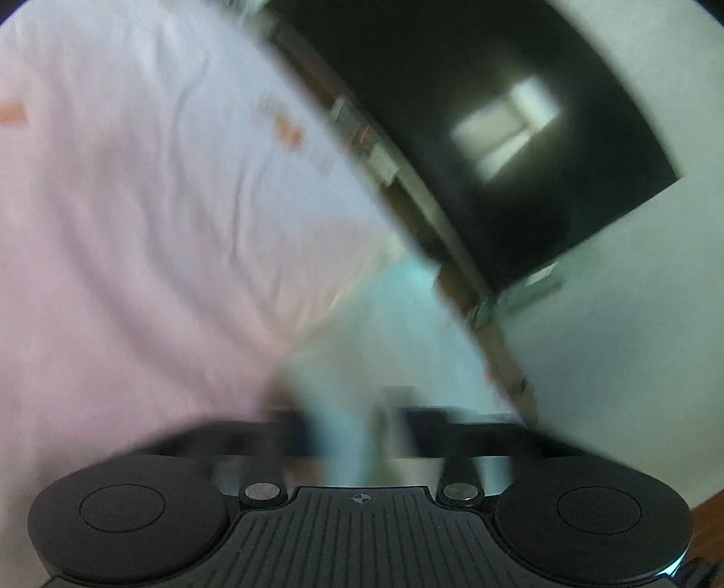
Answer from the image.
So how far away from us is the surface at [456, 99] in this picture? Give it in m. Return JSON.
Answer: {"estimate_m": 0.70}
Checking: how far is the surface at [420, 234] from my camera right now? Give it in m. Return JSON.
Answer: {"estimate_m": 0.82}
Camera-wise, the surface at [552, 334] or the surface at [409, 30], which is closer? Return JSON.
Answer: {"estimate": "surface at [409, 30]"}
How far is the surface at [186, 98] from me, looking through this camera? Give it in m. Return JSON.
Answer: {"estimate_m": 0.15}
